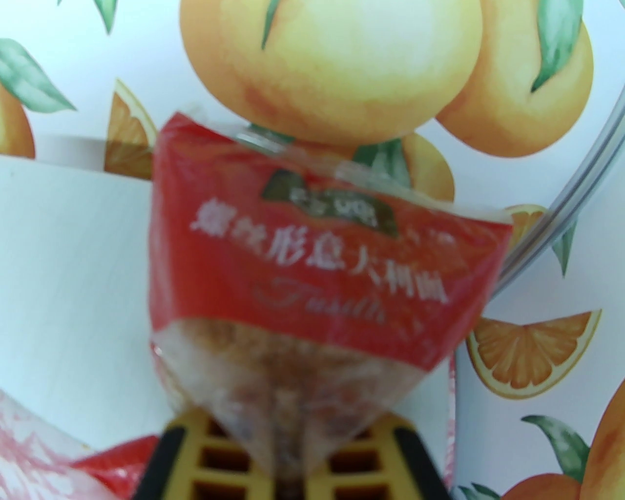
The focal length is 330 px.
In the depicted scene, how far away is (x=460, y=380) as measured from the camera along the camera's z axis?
0.566 metres

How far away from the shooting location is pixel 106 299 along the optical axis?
0.176m

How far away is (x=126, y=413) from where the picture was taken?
0.451 ft

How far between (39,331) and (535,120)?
0.511 meters

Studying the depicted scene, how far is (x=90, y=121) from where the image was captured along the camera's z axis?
1.267 ft

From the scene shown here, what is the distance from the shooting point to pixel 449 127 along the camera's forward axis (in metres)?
0.326

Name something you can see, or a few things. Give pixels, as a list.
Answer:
- red bag (317, 274)

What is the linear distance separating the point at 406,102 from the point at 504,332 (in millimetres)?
441

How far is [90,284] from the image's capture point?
180 millimetres

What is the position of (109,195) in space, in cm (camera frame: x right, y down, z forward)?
(-14.5, -3.3, 22.6)

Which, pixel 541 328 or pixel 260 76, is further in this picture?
pixel 541 328

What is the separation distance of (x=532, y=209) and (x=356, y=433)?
47.8 cm

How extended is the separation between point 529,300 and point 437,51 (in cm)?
42.0

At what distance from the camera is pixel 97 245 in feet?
0.649

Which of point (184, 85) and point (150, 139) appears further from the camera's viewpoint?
point (150, 139)

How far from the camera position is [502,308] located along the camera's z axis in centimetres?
49.8

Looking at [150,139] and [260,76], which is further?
[150,139]

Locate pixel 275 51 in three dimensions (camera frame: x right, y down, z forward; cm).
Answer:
(-1.8, -19.0, 29.5)
